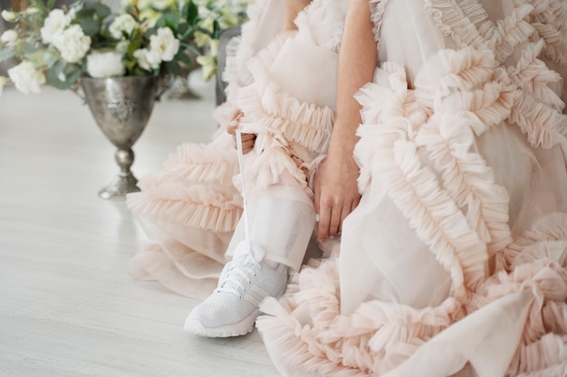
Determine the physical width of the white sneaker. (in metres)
0.09

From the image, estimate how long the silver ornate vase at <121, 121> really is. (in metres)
0.31

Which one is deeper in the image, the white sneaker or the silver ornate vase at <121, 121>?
silver ornate vase

